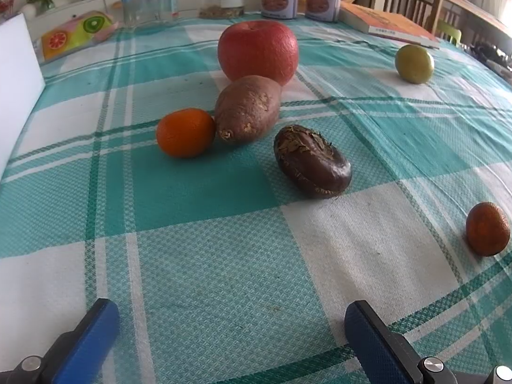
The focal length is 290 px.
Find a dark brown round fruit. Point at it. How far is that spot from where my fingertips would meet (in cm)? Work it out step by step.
Where the fingertips would meet: pixel (229, 298), depth ≈ 13.1 cm
Dark brown round fruit: pixel (310, 161), depth ≈ 13.3 cm
Ahead = object depth - fingertip depth = 13.3 - 13.1 = 0.2 cm
Right of the fingertips ≈ 3.9 cm
Down from the fingertips ≈ -6.4 cm
Distance = √(ahead² + right² + down²) = √(0.2² + 3.9² + (-6.4)²) = 7.5 cm
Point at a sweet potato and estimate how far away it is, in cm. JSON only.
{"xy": [247, 108], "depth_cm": 15.0}
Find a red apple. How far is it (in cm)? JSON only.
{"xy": [250, 47], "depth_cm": 18.6}
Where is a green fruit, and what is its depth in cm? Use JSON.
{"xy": [414, 63], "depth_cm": 23.8}
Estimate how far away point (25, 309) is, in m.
0.110
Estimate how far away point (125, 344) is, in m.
0.105
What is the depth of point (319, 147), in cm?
14.3
